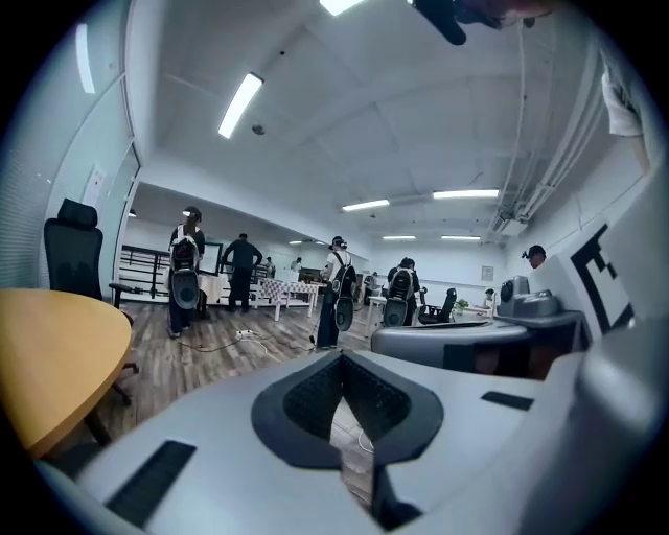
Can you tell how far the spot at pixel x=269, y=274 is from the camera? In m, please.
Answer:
3.490m.
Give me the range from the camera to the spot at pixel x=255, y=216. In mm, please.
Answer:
3317mm.
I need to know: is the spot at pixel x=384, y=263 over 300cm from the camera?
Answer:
Yes.
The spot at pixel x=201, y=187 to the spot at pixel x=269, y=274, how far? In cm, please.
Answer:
235.8cm.
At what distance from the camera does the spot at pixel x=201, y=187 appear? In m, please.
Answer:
2.325m.
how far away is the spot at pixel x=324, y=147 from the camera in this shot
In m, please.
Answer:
2.834m.
